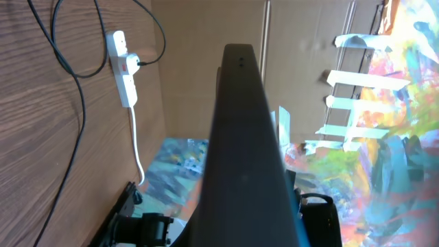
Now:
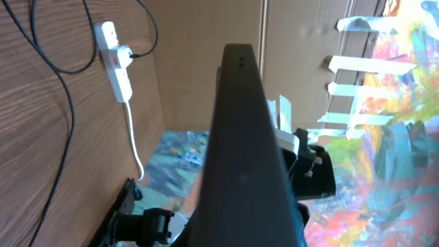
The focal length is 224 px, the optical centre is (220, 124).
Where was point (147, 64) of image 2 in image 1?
[152, 72]
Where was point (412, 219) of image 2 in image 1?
[409, 235]
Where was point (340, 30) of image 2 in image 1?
[338, 46]
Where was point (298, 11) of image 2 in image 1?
[298, 27]
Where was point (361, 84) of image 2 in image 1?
[358, 97]
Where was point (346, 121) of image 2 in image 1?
[344, 134]
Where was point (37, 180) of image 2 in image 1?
[46, 177]
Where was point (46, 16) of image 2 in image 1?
[65, 23]
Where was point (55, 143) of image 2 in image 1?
[64, 142]
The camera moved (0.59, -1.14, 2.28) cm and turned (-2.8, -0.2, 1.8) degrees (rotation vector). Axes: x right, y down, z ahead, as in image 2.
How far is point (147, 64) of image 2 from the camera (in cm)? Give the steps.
In image 1: (152, 72)
Lens distortion: small
With the camera's turn undone = (152, 72) rotated by (2.8, 0.2, -1.8) degrees = (150, 63)
Parallax in x = 150 - 147 = 3 px, too small to triangulate
Estimated depth ≈ 83.4 cm
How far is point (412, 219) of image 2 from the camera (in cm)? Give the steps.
In image 1: (409, 235)
Lens distortion: small
With the camera's turn undone = (409, 235) rotated by (2.8, 0.2, -1.8) degrees = (409, 216)
Parallax in x = 409 - 412 = -3 px, too small to triangulate
Estimated depth ≈ 127.8 cm
